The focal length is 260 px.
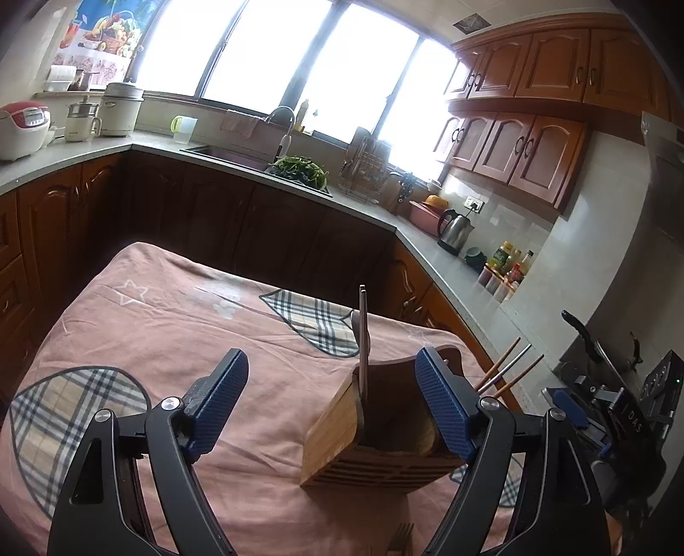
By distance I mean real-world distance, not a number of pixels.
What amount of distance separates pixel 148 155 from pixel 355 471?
4.538ft

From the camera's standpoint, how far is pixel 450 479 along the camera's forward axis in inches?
10.34

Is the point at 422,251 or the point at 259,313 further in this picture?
the point at 422,251

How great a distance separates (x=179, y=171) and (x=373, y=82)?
145.6cm

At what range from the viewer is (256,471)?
0.207 m

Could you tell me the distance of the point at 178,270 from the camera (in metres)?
0.414

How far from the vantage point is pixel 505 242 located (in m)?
1.143

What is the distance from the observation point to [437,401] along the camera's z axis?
0.288ft

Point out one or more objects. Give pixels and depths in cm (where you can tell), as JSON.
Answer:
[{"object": "fork", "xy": [399, 543]}, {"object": "dish rack", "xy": [367, 171], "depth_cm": 147.0}, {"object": "wooden utensil holder", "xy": [367, 445]}, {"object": "kettle", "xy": [455, 231], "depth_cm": 133.4}, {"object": "sink", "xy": [231, 156]}, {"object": "pink cloth", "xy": [171, 333], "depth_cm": 30.2}]

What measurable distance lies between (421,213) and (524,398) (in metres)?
1.354

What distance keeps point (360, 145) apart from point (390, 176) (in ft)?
0.896

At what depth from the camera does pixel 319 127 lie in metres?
1.621

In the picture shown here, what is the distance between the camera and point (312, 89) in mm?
1485

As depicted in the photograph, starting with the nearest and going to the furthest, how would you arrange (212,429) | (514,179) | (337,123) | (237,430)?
1. (212,429)
2. (237,430)
3. (514,179)
4. (337,123)

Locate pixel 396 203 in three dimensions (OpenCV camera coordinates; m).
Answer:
(0.428, -0.489, 1.585)

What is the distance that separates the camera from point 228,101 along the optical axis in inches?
57.28

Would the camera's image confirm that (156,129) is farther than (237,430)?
Yes

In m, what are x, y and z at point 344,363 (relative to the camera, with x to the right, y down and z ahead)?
(0.024, 0.130, 0.402)
